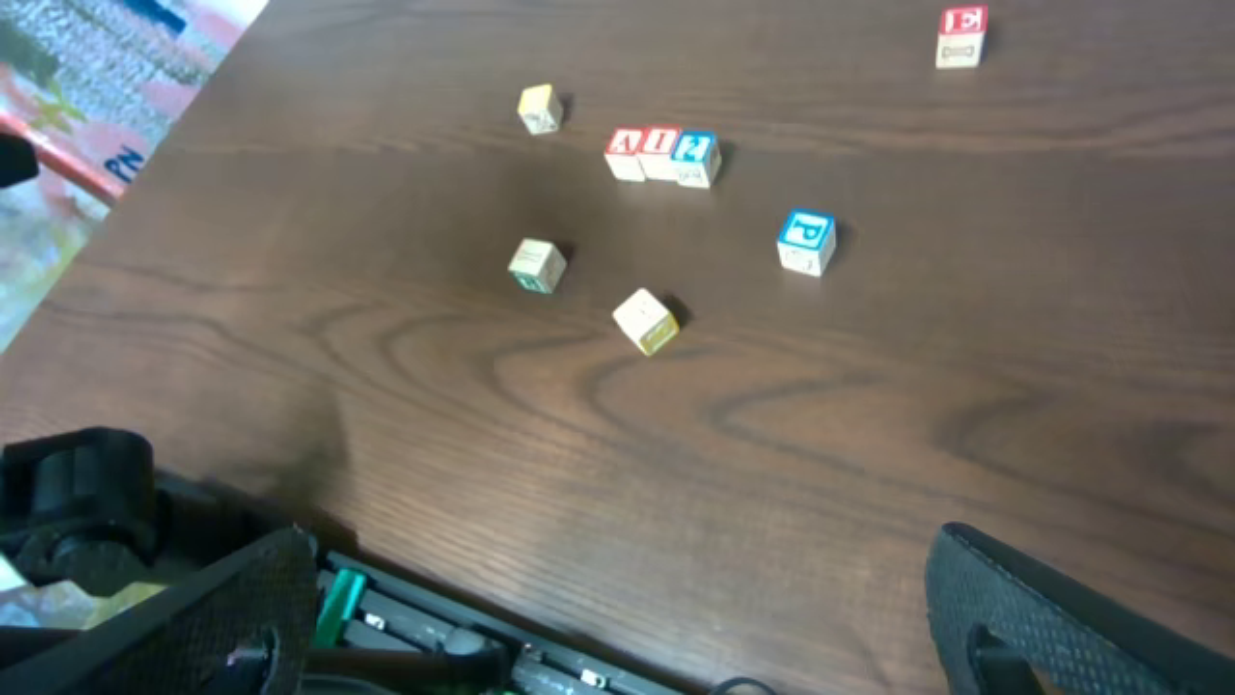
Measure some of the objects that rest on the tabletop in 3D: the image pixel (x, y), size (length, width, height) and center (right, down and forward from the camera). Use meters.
- small letter cube: [807, 240], [0.033, 0.032, 0.030], [0.132, -0.069, 0.432] m
- small letter cube: [641, 317], [0.033, 0.032, 0.030], [0.022, -0.016, 0.448] m
- small letter cube: [695, 157], [0.032, 0.031, 0.031], [0.065, -0.148, 0.500] m
- small letter cube: [537, 265], [0.033, 0.030, 0.030], [-0.063, -0.062, 0.505] m
- small letter cube: [655, 153], [0.034, 0.025, 0.031], [0.038, -0.157, 0.516] m
- small letter cube: [622, 151], [0.037, 0.027, 0.031], [0.011, -0.159, 0.528] m

